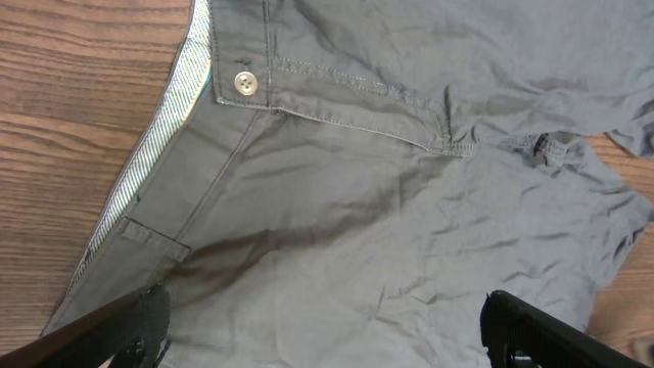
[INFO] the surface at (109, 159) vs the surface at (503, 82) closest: The surface at (109, 159).
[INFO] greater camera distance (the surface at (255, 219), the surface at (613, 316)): The surface at (613, 316).
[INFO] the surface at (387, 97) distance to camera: 266mm.
